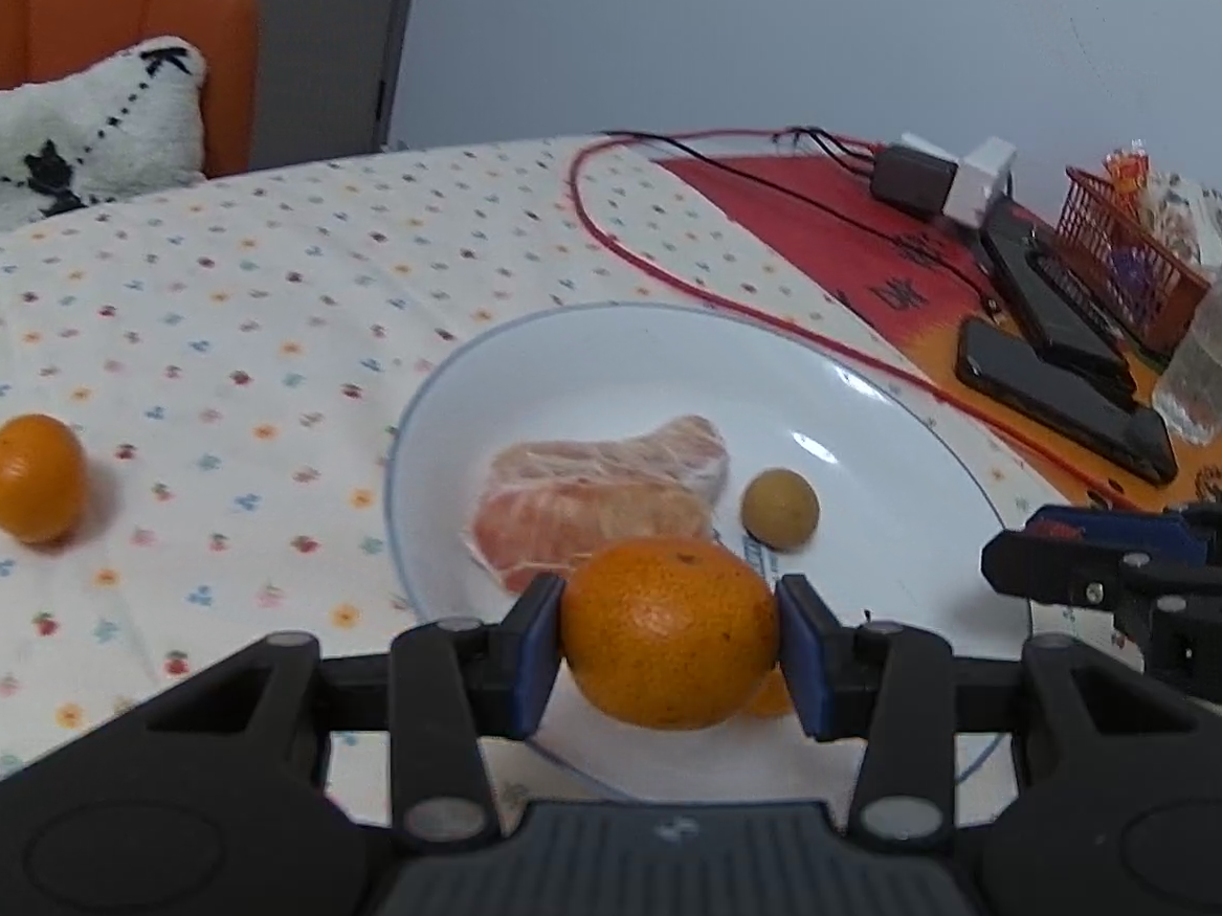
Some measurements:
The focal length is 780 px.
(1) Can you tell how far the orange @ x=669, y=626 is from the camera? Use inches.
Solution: about 5 inches
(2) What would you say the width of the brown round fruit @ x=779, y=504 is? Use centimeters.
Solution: about 3 centimeters
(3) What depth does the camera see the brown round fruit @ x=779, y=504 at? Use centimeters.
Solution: about 26 centimeters
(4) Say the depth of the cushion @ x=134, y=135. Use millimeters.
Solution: about 535 millimeters
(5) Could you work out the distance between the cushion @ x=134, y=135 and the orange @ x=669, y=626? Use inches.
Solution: about 27 inches
